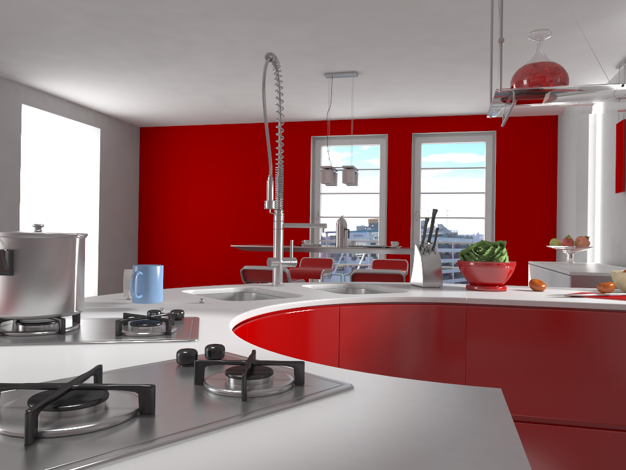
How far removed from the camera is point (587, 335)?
1.80 meters

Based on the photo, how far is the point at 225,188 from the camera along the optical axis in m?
7.36

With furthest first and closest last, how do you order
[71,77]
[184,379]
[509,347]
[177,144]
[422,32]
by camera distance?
[177,144]
[71,77]
[422,32]
[509,347]
[184,379]

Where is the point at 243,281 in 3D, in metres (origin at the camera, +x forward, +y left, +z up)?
(4.24, 0.54, -0.36)

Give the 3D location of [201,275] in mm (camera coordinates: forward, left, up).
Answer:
(7433, 1530, -549)

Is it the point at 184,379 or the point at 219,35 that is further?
the point at 219,35

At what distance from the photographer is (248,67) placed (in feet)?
16.0

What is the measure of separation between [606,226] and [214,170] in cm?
477

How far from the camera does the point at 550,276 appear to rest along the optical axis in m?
4.22

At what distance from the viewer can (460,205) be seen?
6752mm

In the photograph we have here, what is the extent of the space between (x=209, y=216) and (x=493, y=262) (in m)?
5.73

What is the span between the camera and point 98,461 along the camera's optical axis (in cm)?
47

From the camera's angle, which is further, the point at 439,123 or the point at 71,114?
the point at 439,123

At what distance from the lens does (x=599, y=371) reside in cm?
179

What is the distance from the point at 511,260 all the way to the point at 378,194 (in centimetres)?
182

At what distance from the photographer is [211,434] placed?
0.55 meters

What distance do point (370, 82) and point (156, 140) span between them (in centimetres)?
361

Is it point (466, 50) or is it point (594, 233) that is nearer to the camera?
point (466, 50)

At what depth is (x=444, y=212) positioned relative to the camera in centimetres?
680

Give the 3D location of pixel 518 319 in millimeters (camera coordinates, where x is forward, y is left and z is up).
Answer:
(1852, -703, -289)

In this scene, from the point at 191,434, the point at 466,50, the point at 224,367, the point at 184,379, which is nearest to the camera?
the point at 191,434

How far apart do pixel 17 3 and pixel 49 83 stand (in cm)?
204

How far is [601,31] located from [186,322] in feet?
13.0
